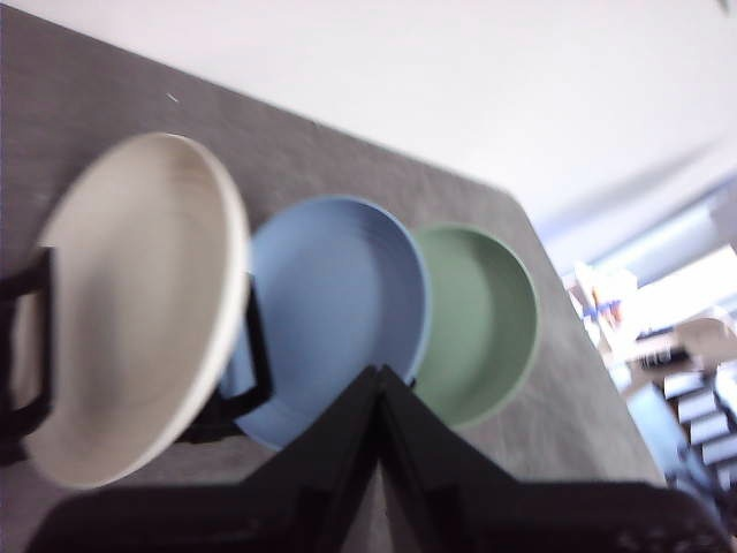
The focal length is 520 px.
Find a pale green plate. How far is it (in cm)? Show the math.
Pixel: (484, 317)
Endpoints: (476, 229), (476, 421)
Apparent span = 421 − 229 = 192 px
Physical span ≈ 17.7 cm
Distance = focal length × physical span / apparent span = 520 × 17.7 / 192 = 47.9 cm
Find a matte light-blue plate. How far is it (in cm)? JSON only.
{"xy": [335, 312], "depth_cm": 42.3}
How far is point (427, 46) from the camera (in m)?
0.679
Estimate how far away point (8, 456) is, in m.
0.315
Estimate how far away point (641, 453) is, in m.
0.878
